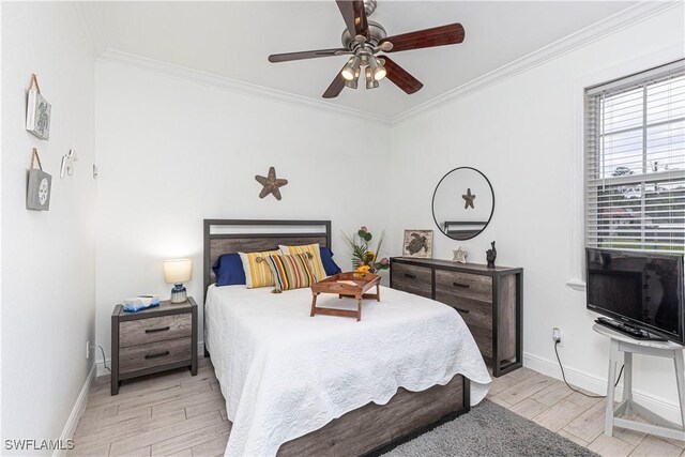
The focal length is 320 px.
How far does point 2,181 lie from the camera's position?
1.14m

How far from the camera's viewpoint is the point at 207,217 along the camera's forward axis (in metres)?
3.38

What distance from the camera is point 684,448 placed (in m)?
1.91

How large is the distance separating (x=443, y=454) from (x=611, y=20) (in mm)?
3197

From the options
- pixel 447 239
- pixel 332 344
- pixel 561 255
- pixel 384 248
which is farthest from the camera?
pixel 384 248

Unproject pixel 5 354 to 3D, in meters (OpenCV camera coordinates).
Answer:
(-1.20, 0.45, 1.16)

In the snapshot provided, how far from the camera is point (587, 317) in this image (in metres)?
2.61

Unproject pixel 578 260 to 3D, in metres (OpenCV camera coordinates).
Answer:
(1.93, 0.26, 2.65)

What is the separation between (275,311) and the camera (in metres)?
2.18

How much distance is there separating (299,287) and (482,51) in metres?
2.67

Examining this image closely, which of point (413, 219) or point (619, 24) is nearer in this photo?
point (619, 24)

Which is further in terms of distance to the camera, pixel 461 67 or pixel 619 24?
pixel 461 67

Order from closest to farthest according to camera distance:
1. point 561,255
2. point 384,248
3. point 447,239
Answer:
1. point 561,255
2. point 447,239
3. point 384,248

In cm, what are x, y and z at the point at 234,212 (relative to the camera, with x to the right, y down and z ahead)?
(-117, -17, 353)

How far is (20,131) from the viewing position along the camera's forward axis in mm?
1305

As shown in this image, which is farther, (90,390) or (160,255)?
(160,255)

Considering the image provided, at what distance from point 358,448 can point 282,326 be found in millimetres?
786

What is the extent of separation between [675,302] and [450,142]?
2531 millimetres

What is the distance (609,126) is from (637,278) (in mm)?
1273

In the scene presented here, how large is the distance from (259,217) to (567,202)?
300 cm

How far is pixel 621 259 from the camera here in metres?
2.12

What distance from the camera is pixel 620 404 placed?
7.44ft

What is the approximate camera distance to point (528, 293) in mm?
3016
